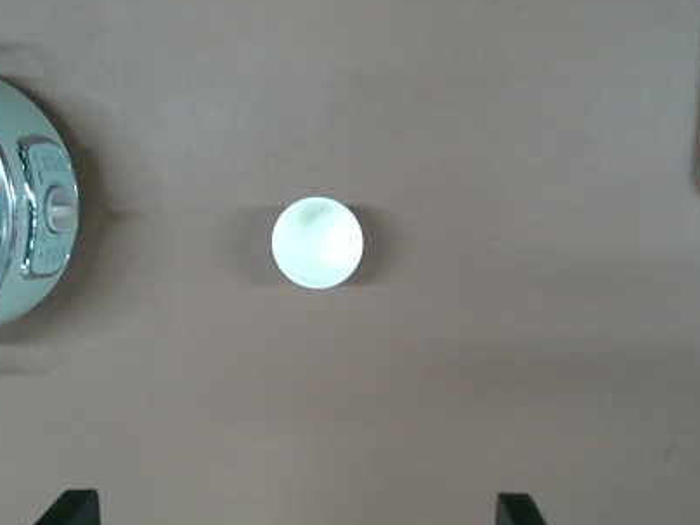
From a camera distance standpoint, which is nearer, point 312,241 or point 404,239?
point 312,241

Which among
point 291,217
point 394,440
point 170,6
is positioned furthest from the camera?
point 394,440

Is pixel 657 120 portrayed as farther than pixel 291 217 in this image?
Yes

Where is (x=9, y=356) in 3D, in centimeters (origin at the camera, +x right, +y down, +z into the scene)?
(-34.8, 9.6, 67.5)

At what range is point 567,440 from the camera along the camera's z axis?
0.67 metres

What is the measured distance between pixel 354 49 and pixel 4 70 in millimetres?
336

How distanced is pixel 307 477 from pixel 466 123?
0.39m

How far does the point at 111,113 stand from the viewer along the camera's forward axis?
64.2 cm

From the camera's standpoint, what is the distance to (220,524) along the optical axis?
0.69 metres

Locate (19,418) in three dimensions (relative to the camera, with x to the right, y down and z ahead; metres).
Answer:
(-0.342, 0.162, 0.684)

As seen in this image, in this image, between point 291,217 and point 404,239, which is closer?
point 291,217

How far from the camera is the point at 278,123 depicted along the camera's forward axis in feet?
2.10

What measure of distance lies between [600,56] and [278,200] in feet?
1.07

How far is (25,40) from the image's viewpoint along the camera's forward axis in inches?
24.98

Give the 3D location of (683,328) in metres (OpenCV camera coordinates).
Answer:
(0.324, 0.064, 0.652)

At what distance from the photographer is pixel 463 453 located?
0.68 metres

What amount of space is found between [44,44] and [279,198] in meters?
0.27

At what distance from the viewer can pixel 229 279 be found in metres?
0.66

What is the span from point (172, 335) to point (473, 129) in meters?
0.36

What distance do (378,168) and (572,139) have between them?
0.18 meters

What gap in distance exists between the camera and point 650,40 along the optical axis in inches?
24.39

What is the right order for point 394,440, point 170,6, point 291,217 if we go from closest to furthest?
point 291,217
point 170,6
point 394,440

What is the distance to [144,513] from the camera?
0.69 m
